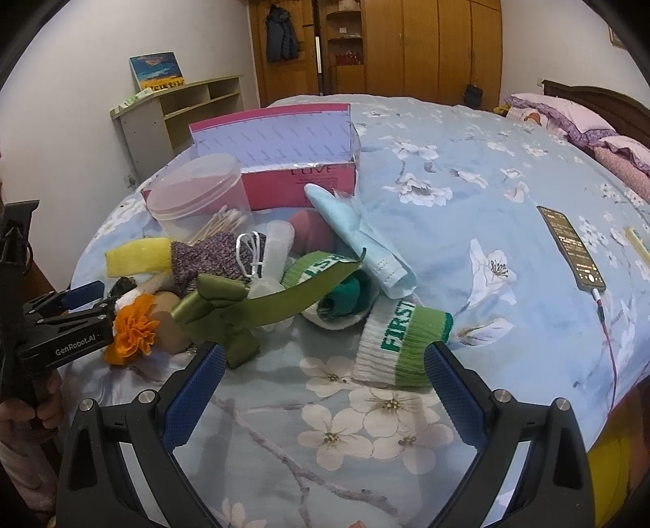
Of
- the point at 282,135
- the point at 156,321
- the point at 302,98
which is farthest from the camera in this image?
the point at 302,98

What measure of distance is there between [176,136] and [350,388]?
6.805 feet

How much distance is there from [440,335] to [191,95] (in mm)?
1979

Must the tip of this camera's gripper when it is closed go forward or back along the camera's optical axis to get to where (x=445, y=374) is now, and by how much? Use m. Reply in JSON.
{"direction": "back", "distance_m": 0.044}

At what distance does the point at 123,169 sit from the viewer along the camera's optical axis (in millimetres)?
1070

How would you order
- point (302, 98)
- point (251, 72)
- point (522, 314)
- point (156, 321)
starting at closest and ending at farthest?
point (156, 321) → point (522, 314) → point (302, 98) → point (251, 72)

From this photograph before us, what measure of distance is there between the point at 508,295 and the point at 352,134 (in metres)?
0.304

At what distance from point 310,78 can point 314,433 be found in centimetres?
344.7

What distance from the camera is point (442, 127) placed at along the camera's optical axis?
1.909 ft

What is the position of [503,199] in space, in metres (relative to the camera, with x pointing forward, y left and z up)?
(0.279, -0.254, 0.105)

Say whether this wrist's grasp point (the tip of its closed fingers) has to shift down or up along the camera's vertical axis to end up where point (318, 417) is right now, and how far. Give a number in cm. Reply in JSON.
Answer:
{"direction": "down", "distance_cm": 4.0}

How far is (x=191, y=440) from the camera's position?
104 millimetres

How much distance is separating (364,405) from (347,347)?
0.139 feet

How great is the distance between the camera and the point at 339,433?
0.111 meters

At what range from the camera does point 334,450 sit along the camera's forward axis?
0.105 metres

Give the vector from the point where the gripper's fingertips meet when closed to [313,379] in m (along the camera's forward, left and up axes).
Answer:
(0.011, 0.009, -0.027)

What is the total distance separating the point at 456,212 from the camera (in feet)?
0.804

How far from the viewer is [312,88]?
8.324ft

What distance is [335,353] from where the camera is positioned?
15.5 centimetres

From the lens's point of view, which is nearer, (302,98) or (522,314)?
(522,314)

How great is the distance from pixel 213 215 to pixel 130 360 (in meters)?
0.135

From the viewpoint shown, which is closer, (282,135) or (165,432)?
(165,432)

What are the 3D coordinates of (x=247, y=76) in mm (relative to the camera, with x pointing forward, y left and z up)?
(2312, 989, 2489)

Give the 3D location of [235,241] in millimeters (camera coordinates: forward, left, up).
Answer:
(172, 65, 23)

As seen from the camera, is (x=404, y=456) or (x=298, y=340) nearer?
(x=404, y=456)

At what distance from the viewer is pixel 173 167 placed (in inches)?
12.31

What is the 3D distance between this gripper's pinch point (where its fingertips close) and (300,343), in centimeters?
3.6
